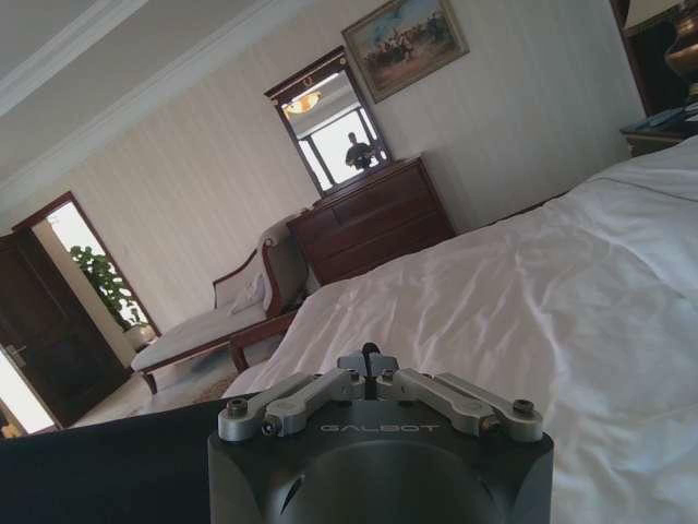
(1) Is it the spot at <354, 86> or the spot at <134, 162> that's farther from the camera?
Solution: The spot at <134, 162>
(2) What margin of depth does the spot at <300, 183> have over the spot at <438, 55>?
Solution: Around 53 centimetres
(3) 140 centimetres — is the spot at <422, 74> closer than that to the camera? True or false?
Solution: False
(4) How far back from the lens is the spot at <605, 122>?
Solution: Around 313 centimetres
